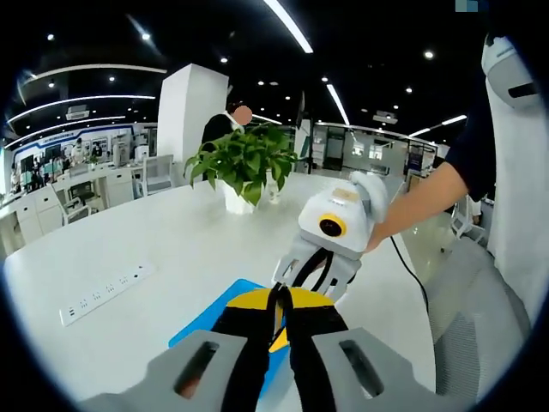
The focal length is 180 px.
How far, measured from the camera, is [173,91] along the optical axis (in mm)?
2435

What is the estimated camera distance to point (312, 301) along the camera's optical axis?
0.086 m

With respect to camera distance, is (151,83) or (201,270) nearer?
(201,270)

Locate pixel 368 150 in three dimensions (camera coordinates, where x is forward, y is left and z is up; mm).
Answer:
(5221, -2952, 1833)

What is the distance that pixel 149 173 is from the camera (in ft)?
6.299

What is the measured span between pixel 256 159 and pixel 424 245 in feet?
9.995

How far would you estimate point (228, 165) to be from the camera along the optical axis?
54.9 cm

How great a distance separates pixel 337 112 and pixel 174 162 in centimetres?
479.1

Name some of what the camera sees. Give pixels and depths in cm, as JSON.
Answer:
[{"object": "potted plant", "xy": [244, 164], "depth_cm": 53.8}]

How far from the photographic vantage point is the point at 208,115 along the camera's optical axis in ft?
9.629

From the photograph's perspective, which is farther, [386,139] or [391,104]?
[386,139]

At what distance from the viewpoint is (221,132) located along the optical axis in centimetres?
139.9

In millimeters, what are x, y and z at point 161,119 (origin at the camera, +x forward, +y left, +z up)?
(2715, 2283, 1702)

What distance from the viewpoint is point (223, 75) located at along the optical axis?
2.876 metres

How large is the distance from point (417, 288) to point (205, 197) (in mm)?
900

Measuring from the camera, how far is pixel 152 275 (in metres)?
0.300

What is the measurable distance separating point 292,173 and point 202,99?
2.429 metres

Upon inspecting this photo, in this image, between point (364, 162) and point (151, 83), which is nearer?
point (151, 83)
